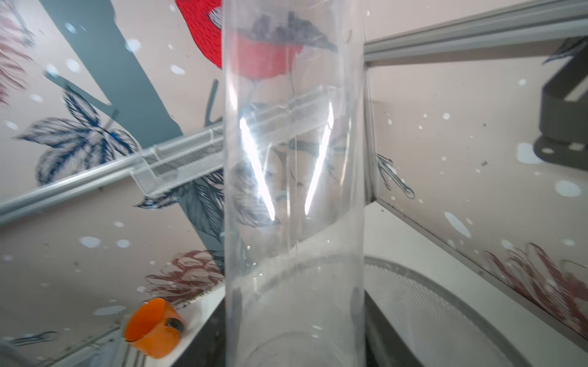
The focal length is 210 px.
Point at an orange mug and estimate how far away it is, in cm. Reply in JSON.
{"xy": [154, 330], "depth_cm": 42.2}
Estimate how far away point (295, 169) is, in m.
0.06
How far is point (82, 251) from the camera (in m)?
0.47
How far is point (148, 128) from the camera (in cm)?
44.1
